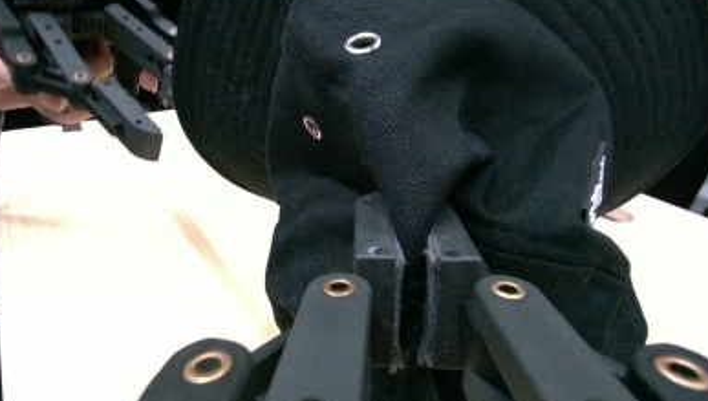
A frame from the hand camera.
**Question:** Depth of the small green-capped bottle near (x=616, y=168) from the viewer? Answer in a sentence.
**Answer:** I can't see the small green-capped bottle here.

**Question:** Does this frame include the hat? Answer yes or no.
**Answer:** Yes.

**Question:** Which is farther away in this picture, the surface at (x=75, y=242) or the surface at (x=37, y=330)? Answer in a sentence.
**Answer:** Of the pair the surface at (x=75, y=242) and the surface at (x=37, y=330), the one farther out is the surface at (x=75, y=242).

